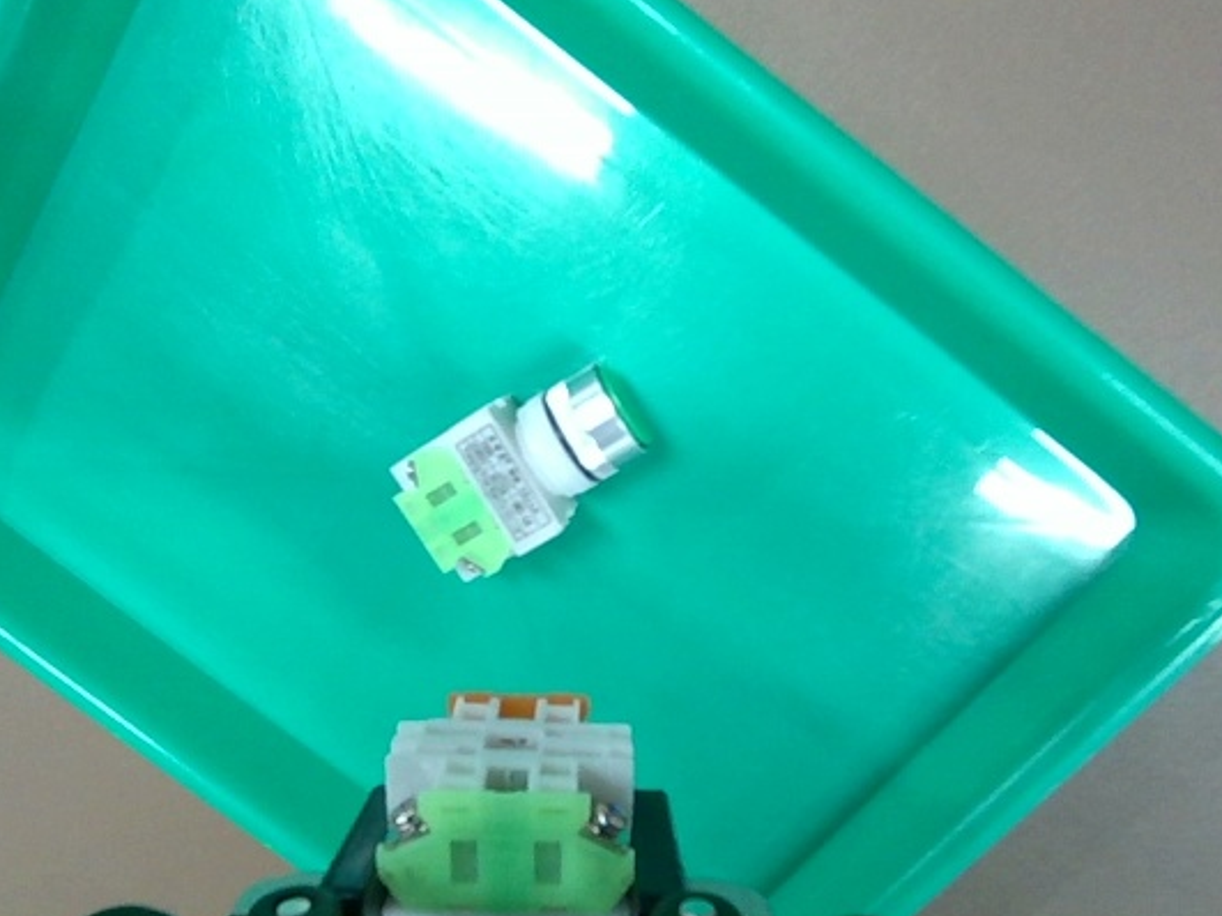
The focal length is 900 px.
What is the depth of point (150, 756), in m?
0.27
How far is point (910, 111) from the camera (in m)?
0.21
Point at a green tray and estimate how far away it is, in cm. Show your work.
Location: (226, 229)
Edge pixels: (232, 814), (777, 83)
Size in the image = sqrt((777 - 232)^2 + (814 - 83)^2) = 912 px
True size: about 24.8 cm
Depth = focal length * true size / size in the image = 900 * 24.8 / 912 = 24.5 cm
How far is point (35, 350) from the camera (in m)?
0.26
